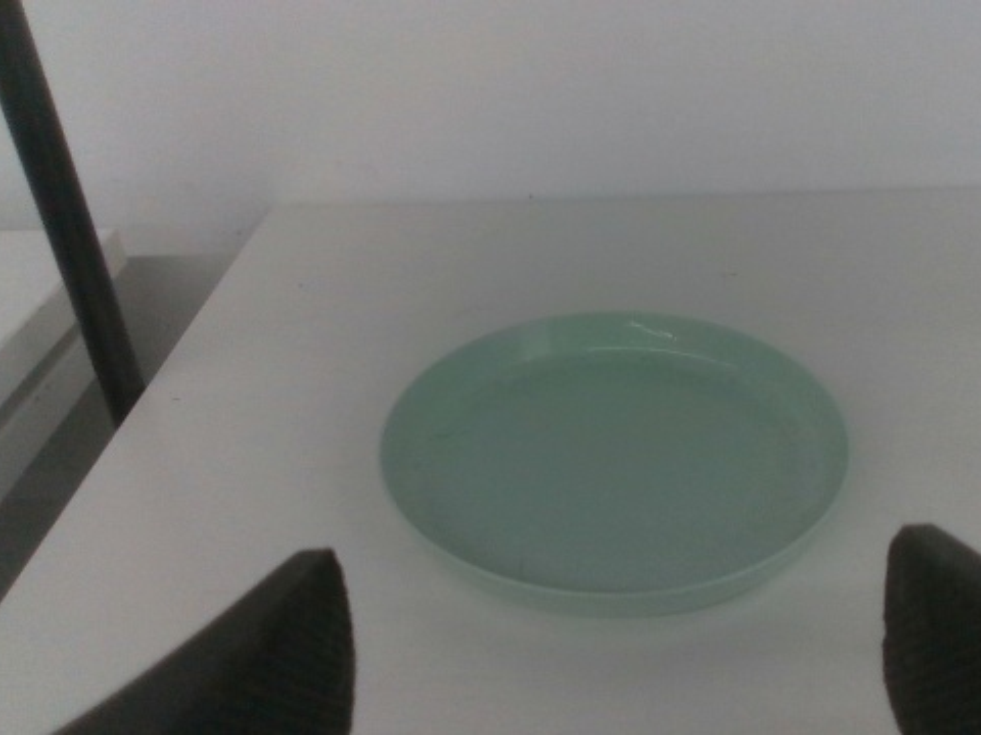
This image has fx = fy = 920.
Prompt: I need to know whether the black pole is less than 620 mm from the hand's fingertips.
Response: Yes

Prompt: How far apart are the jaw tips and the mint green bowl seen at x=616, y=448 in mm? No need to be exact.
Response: 271

